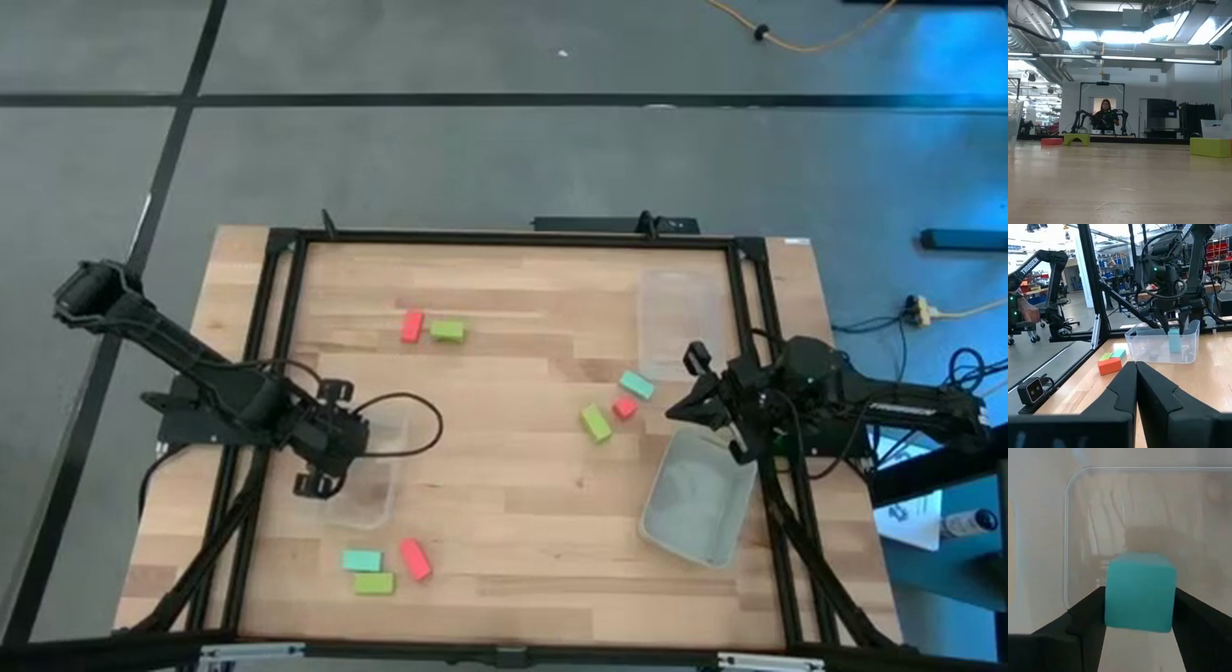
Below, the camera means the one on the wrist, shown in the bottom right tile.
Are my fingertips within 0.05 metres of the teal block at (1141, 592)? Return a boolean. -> true
